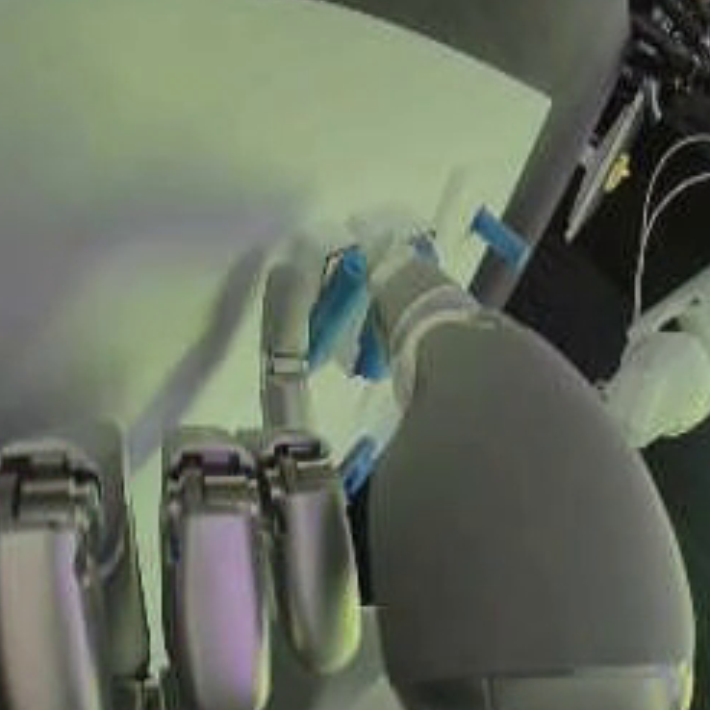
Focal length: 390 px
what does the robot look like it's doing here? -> It seems to be grasping or handling a pale item with blue parts on a light surface.
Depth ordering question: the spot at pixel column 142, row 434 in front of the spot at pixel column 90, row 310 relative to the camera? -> No
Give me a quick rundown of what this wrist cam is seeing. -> A grey robotic hand with metallic segmented fingers reaches over a pale, greenish-white surface. Its fingertips are around some blue pieces and a clear or whitish item, with another blue piece near the surface's edge. The background at right is dark, with white cables and some clutter.
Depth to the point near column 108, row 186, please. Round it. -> Approximately 3in
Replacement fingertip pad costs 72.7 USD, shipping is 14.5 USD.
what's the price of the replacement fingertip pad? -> The replacement fingertip pad costs 72.7 USD.
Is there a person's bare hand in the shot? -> No, only a robotic hand.
